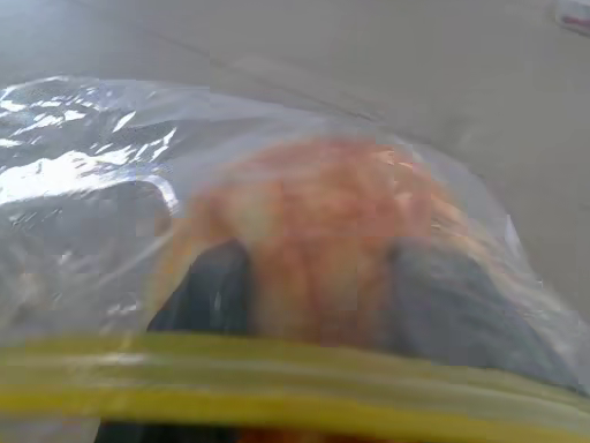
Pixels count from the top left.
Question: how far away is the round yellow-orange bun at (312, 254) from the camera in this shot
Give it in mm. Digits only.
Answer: 95

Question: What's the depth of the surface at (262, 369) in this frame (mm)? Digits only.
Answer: 72

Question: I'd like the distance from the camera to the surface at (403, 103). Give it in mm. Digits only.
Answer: 285

